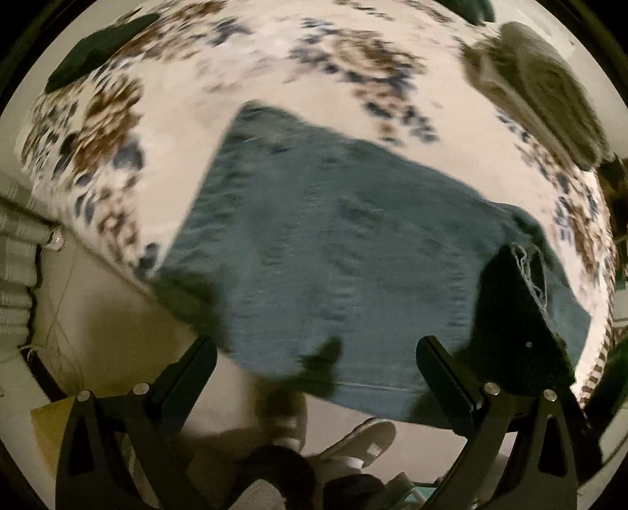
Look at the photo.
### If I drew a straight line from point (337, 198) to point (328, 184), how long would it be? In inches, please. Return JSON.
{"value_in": 0.5}

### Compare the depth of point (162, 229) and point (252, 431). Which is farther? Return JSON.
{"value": "point (252, 431)"}

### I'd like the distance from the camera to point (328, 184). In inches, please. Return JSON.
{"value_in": 7.0}

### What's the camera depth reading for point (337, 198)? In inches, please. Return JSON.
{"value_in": 6.9}

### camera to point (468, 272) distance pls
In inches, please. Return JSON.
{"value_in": 7.1}

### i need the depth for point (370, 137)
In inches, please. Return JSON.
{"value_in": 7.5}

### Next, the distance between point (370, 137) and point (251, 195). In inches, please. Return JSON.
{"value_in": 4.7}

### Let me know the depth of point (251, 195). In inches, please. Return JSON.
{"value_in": 6.6}

